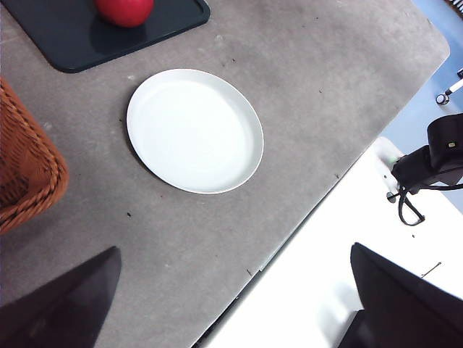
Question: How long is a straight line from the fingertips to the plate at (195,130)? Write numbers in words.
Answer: thirty-four centimetres

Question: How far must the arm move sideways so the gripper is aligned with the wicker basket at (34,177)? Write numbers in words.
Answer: left twenty centimetres

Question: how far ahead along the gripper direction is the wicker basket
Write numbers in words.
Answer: twenty centimetres

